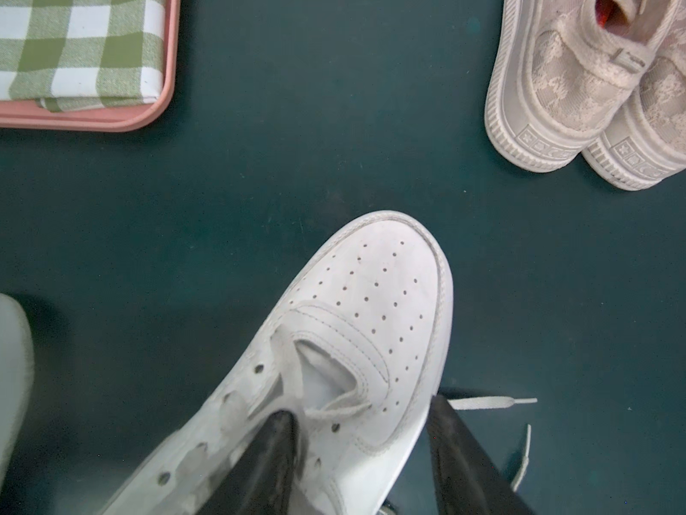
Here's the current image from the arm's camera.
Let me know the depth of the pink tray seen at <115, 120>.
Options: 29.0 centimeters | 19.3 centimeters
19.3 centimeters
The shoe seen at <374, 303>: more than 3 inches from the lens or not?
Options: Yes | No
Yes
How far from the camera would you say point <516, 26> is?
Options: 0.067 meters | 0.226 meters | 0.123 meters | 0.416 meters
0.226 meters
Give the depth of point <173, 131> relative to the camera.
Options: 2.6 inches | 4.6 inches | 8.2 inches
8.2 inches
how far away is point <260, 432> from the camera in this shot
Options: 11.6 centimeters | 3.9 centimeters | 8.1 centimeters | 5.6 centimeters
8.1 centimeters
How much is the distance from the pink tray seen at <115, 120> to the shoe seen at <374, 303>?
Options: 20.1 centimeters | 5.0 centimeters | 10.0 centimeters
20.1 centimeters
